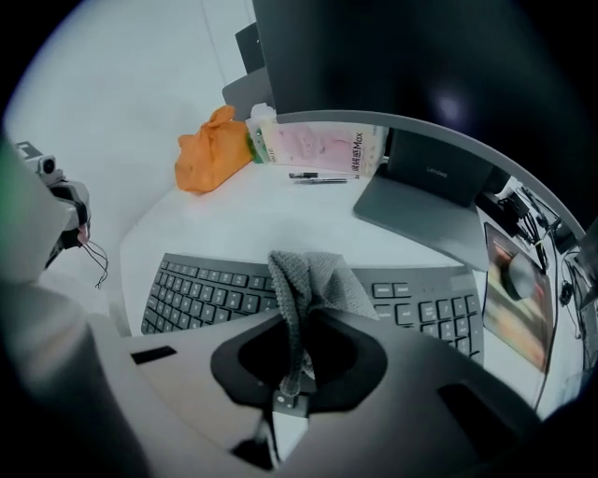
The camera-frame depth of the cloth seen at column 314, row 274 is 10 cm.
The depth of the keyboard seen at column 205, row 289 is 14 cm.
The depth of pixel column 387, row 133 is 19 cm.
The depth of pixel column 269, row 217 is 23 cm.
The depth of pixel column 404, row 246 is 16 cm.
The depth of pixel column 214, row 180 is 33 cm.
